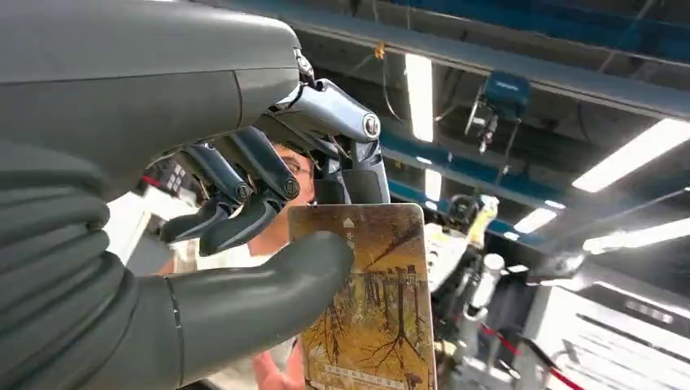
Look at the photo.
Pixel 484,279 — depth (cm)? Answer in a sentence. From where the picture was taken, pixel 484,279 is about 182.2 centimetres away.
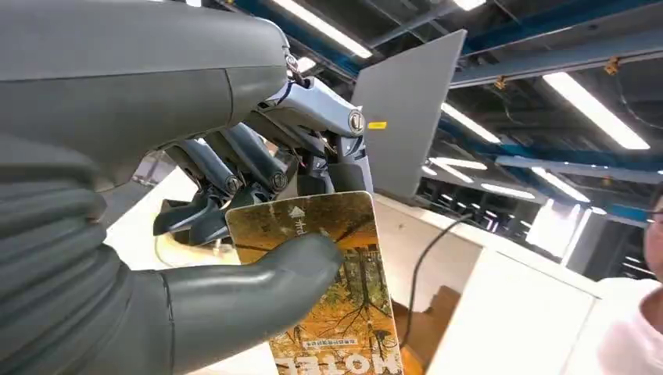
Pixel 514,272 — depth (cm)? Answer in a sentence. From where the picture was taken, pixel 514,272 is about 38.3 centimetres away.
